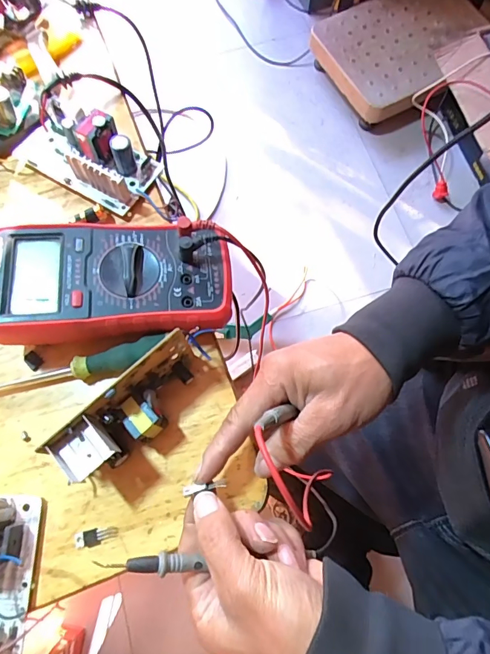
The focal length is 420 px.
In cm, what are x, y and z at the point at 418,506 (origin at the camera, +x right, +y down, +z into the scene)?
(19.3, 19.9, 46.6)

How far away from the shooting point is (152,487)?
313 mm

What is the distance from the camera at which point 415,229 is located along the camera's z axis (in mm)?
1001

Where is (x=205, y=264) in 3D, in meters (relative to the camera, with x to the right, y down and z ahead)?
(-0.031, -0.049, 0.329)

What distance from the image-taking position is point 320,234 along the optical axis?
0.99 metres

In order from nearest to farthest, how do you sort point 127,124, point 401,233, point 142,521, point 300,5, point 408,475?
point 142,521 < point 127,124 < point 408,475 < point 401,233 < point 300,5

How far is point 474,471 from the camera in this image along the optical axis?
342 millimetres

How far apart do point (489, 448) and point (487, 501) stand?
1.66 inches

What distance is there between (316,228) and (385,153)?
0.30 metres

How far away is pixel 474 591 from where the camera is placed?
16.07 inches

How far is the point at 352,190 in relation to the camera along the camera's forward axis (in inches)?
40.53

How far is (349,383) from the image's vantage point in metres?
0.27

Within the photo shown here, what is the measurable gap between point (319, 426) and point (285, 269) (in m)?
0.71

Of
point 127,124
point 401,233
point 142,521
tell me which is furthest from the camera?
point 401,233

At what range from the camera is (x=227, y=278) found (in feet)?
1.07

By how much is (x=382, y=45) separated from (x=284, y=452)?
1126mm

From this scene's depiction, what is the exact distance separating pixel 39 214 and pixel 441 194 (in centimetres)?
93.3

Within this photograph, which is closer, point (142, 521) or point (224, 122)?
point (142, 521)

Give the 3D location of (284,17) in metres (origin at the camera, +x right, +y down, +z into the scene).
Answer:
(0.105, -0.817, 1.106)

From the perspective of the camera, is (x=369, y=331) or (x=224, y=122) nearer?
(x=369, y=331)

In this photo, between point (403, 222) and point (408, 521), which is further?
point (403, 222)

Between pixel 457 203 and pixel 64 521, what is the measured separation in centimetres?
104.2

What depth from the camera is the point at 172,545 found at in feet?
0.99
